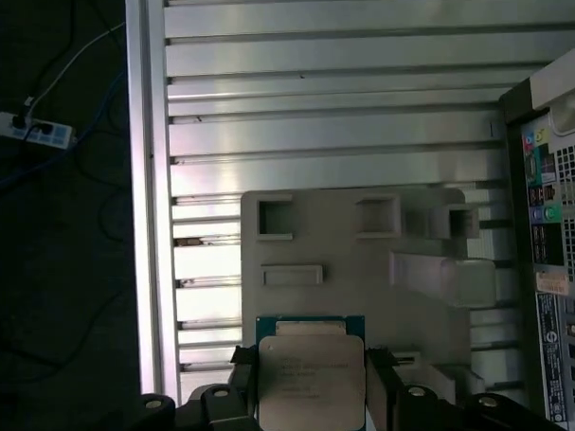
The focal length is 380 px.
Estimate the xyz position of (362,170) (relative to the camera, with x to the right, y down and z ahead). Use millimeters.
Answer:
(73, -44, 367)

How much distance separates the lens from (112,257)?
3.844ft

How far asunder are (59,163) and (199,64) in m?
1.023

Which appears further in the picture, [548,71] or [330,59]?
[330,59]

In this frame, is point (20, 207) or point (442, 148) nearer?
point (442, 148)

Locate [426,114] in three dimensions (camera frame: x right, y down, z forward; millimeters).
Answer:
(139, -101, 372)

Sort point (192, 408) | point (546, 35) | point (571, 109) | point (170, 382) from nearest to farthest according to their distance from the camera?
point (192, 408)
point (571, 109)
point (170, 382)
point (546, 35)

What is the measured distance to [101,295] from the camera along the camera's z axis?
116.5 cm

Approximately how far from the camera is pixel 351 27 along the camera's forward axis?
0.376 meters

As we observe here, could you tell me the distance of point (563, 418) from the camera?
0.342 metres

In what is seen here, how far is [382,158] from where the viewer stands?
36.8cm

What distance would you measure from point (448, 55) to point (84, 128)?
3.784 ft

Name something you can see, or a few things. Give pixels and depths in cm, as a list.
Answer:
- white power strip (35, 134): 116.4 cm

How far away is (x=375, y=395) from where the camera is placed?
0.127m

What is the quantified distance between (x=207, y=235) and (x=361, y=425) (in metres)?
0.252

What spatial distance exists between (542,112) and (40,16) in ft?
4.835

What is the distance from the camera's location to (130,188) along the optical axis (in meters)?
1.187

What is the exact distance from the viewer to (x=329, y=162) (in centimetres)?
36.7
